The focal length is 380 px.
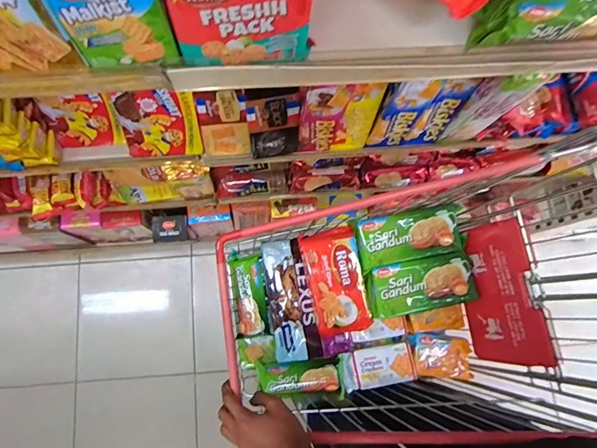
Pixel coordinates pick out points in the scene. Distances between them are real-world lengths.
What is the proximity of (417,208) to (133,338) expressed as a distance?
4.594ft

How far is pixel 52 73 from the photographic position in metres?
0.393

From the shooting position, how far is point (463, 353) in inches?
31.49

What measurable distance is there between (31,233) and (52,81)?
0.771 metres

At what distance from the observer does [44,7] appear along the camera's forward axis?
326 mm

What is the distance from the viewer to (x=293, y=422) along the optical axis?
0.523 meters

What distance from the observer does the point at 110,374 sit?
4.740ft

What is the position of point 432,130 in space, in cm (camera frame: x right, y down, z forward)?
(22.6, -16.0, 66.5)

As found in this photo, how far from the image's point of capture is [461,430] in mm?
563

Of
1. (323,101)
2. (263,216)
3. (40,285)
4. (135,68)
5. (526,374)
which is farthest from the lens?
(40,285)

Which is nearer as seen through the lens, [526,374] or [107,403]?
[526,374]

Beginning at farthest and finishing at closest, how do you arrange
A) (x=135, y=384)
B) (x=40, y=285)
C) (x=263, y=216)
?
(x=135, y=384) > (x=40, y=285) > (x=263, y=216)

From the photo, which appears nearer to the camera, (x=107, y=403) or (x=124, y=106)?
(x=124, y=106)

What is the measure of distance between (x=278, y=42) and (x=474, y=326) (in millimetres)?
677

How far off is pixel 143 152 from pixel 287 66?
339 mm

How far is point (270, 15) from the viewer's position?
1.194ft

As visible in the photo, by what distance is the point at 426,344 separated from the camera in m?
0.794

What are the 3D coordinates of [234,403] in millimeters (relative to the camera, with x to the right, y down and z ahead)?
(-95, 262, 542)

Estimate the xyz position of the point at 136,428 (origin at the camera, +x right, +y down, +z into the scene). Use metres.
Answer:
(-0.690, 0.870, 1.544)

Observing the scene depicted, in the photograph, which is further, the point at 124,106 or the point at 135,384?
the point at 135,384

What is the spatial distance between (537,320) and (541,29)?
46.9 centimetres

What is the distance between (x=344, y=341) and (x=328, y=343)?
0.035 m

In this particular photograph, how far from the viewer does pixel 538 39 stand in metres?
0.435
